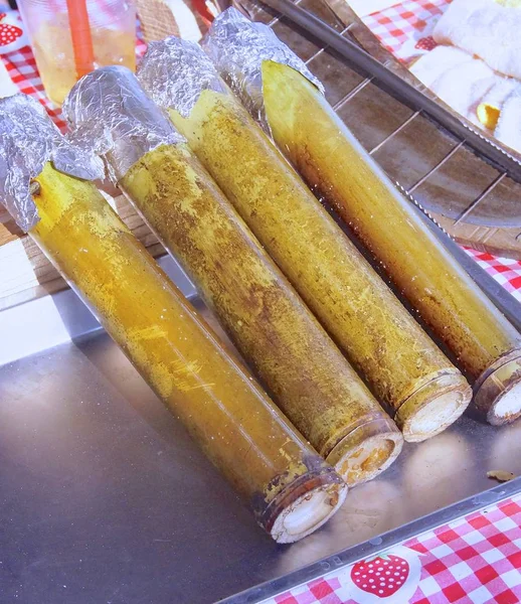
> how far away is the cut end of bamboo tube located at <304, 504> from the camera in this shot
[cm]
79.5
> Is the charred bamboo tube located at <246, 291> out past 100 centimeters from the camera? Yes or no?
No
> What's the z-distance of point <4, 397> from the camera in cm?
92.0
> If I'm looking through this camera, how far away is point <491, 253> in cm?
104.9
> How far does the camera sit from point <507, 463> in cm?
87.0
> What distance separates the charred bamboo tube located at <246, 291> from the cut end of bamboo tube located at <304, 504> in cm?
15.6
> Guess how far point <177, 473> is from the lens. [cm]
86.5
